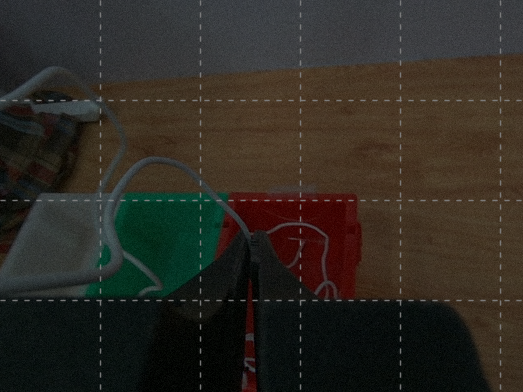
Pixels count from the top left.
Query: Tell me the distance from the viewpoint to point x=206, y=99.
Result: Around 21.2 inches.
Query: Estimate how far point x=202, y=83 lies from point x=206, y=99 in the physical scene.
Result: I get 1.7 inches.
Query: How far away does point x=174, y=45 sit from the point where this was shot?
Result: It's roughly 21.0 inches from the lens.
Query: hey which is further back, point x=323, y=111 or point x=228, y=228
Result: I'd go with point x=323, y=111.
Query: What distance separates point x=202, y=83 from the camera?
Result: 22.2 inches.
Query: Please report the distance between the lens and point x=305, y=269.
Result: It's roughly 14.1 inches from the lens.
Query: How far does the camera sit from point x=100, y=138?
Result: Somewhere near 22.1 inches.
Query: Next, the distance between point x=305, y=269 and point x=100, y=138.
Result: 15.8 inches or so.
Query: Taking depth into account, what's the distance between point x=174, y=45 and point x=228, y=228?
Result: Best guess: 13.8 inches.
